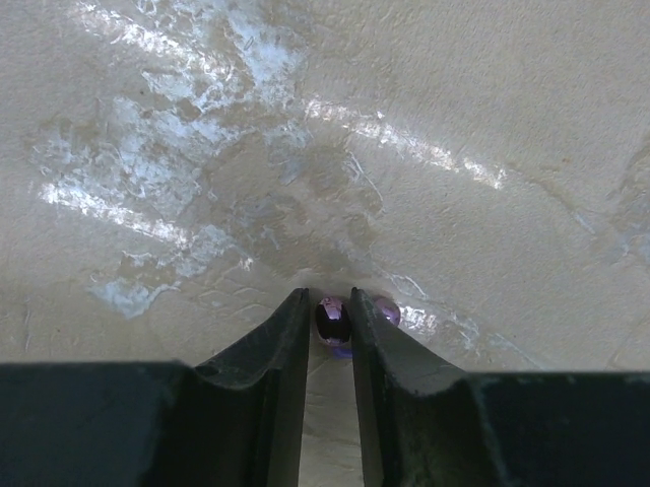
Operator: Tell me if the point at (x=265, y=326) is farther away than the point at (x=396, y=140).
Robot: no
Operator: Tell me if the point at (x=88, y=335) is farther away than the point at (x=564, y=398).
Robot: yes
Operator: Tell me if the point at (x=597, y=122) is farther away than the point at (x=288, y=312).
Robot: yes
Operator: Determine whether the point at (x=373, y=239) is located at a distance greater than 0.1 meters from the camera.
Robot: yes
Operator: How far off is the point at (x=373, y=239) from the point at (x=597, y=122)? Measure in metres. A rough figure will do. Digits only.
Robot: 0.09
